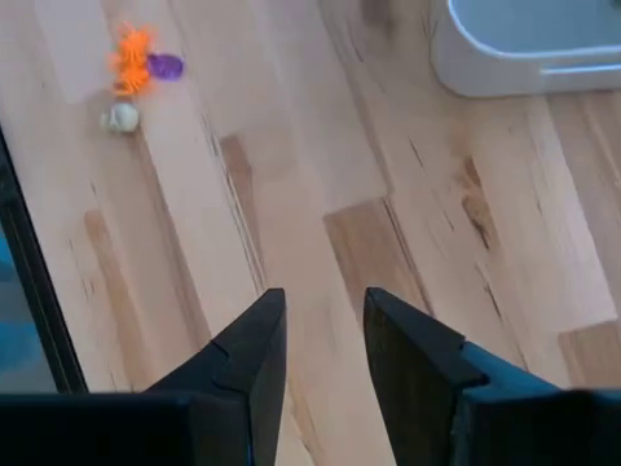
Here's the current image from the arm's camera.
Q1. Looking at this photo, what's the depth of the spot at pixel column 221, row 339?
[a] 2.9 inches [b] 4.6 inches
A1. a

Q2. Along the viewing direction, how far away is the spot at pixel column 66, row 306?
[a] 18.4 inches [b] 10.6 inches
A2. b

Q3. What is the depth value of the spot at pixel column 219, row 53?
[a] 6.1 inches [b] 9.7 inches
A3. b

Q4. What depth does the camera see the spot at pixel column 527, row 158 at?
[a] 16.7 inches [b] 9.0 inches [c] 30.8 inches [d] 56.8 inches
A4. b

